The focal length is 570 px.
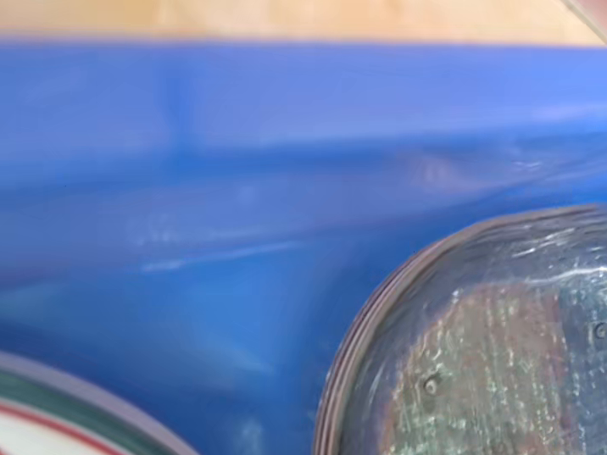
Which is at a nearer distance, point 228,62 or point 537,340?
point 228,62

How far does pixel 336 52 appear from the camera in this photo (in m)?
0.067

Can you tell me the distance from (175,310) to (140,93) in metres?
0.096

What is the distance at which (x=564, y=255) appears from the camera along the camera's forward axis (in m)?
0.154

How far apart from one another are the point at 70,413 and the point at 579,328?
0.432 ft

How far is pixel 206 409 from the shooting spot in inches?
5.92

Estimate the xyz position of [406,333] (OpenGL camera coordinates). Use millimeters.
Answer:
(25, -24, -136)

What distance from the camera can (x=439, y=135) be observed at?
7.1 cm

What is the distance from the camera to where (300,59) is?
66 mm

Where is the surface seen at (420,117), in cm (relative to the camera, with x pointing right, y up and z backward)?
(1.4, 1.2, -6.9)

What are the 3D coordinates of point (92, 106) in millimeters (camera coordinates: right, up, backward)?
(-18, 10, -61)

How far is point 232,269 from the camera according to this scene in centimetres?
15.5

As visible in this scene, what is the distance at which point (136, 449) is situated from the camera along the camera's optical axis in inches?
4.86

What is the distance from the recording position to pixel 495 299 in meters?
0.151

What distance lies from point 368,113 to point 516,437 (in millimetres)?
124

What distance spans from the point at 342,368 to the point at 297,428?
0.104 feet

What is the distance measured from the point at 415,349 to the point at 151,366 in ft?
0.206

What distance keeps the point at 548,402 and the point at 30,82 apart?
5.89 inches

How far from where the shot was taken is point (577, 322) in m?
0.159
